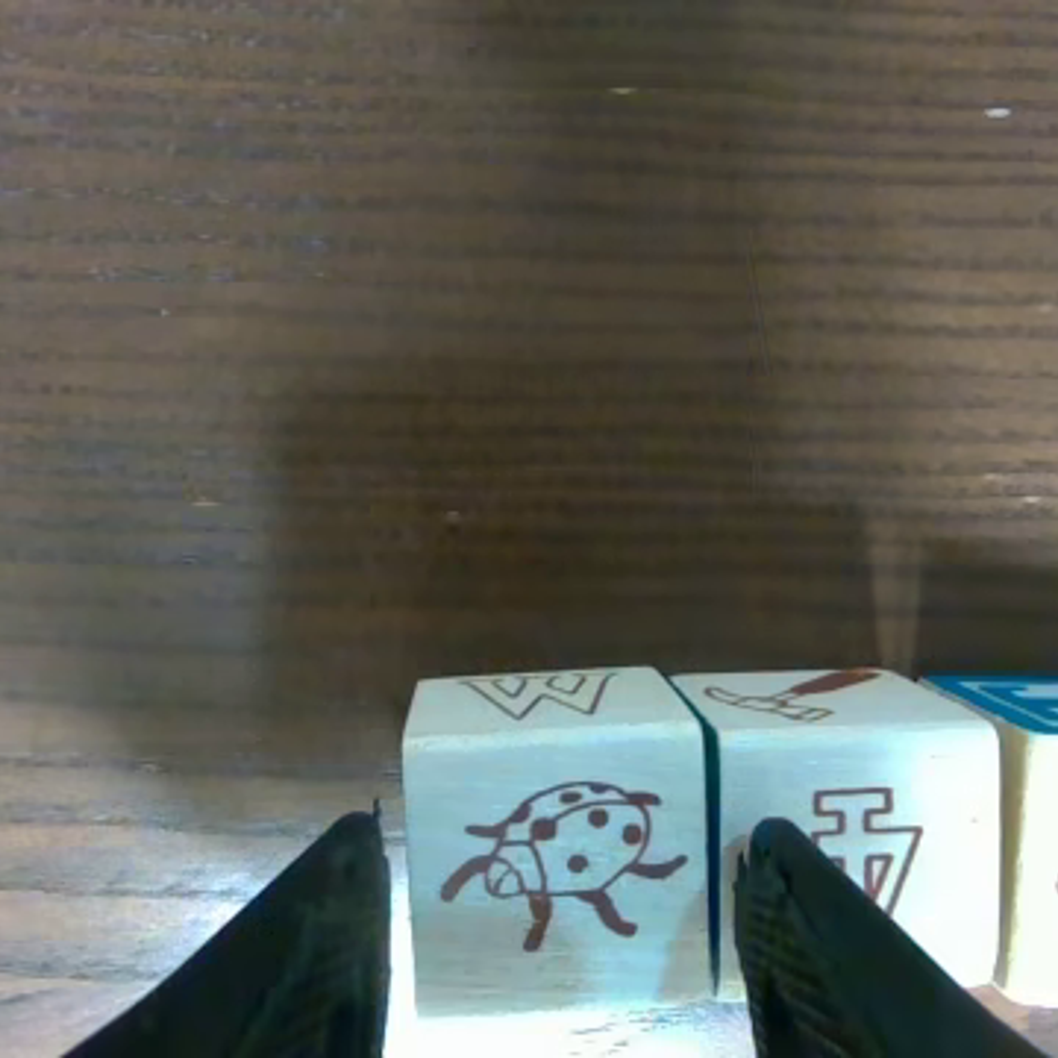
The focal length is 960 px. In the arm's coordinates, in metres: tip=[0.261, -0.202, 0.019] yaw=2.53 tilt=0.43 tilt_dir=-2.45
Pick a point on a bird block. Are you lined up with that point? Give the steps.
Bird block: pixel (856, 759)
Where the gripper would land: (555, 868)
Error right in the image ~ 0.030 m
Error up in the image ~ 0.011 m
Image right, in the arm's axes = (cos(yaw), sin(yaw)) = (cos(2.53), sin(2.53)) = (-0.819, 0.574)
Image up, in the arm's axes = (-sin(yaw), cos(yaw)) = (-0.574, -0.819)
Move = error right * image right + error up * image up = 0.030 * (-0.819, 0.574) + 0.011 * (-0.574, -0.819) = (-0.031, 0.008) m
Target = tip + move = (0.261, -0.202) + (-0.031, 0.008) = (0.230, -0.194) m
Length of the move = sqrt((-0.031)**2 + 0.008**2) = 0.032 m
Lined up (within 0.02 m)? 0.032 >= 0.02, so no
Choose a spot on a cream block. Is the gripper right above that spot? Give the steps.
Cream block: pixel (548, 753)
Where the gripper would land: (555, 868)
Error right in the image ~ -0.001 m
Error up in the image ~ 0.012 m
Image right, in the arm's axes = (cos(yaw), sin(yaw)) = (cos(2.53), sin(2.53)) = (-0.819, 0.574)
Image up, in the arm's axes = (-sin(yaw), cos(yaw)) = (-0.574, -0.819)
Move = error right * image right + error up * image up = -0.001 * (-0.819, 0.574) + 0.012 * (-0.574, -0.819) = (-0.006, -0.010) m
Target = tip + move = (0.261, -0.202) + (-0.006, -0.010) = (0.255, -0.212) m
Length of the move = sqrt((-0.006)**2 + (-0.010)**2) = 0.012 m
Lined up (within 0.02 m)? 0.012 < 0.02, so yes
